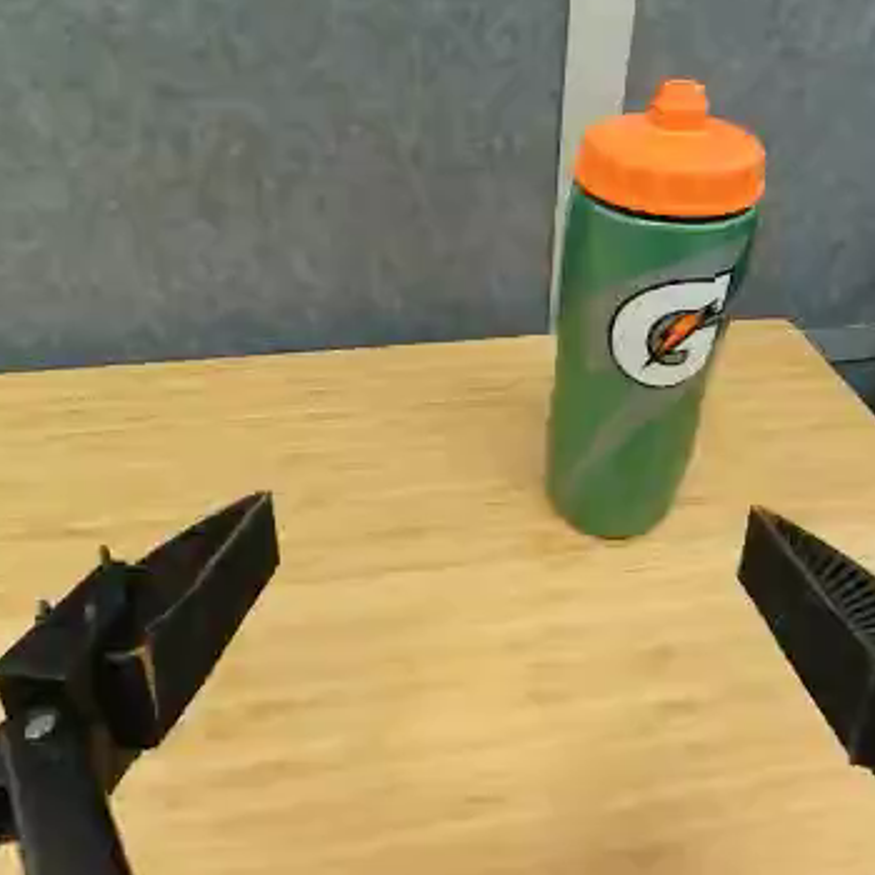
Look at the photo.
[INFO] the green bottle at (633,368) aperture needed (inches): 2.6
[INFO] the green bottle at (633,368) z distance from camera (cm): 24.6
